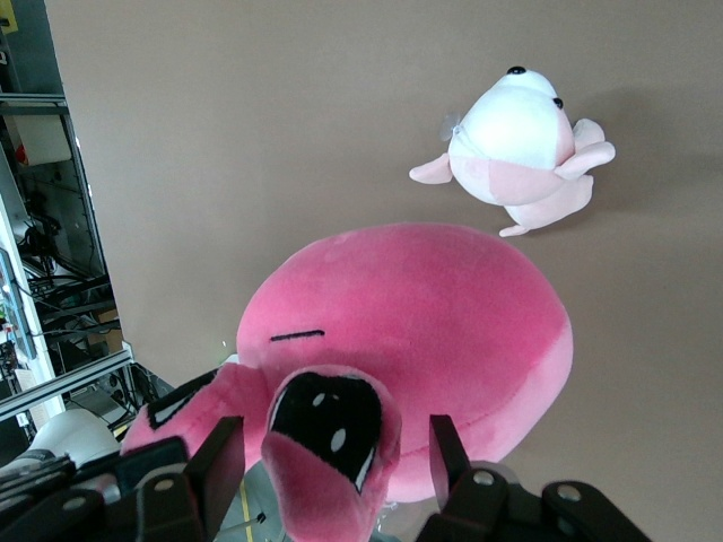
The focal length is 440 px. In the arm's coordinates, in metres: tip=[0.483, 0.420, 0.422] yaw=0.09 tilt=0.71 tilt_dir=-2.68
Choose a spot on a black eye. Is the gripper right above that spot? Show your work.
Black eye: at (328, 424)
Going straight down, the gripper lands at: (335, 431)
Gap right in the picture ~ -0.002 m
Gap up in the picture ~ 0.004 m
Picture right, in the arm's axes = (cos(yaw), sin(yaw)) = (cos(0.09), sin(0.09)) = (0.996, 0.090)
Picture up, in the arm's axes = (-sin(yaw), cos(yaw)) = (-0.090, 0.996)
Move = gap right * picture right + gap up * picture up = -0.002 * (0.996, 0.090) + 0.004 * (-0.090, 0.996) = (-0.002, 0.004) m
New position = tip + move = (0.483, 0.420) + (-0.002, 0.004) = (0.481, 0.424) m
Length of the move = sqrt((-0.002)**2 + 0.004**2) = 0.004 m
Lined up (within 0.02 m)? 0.004 < 0.02, so yes
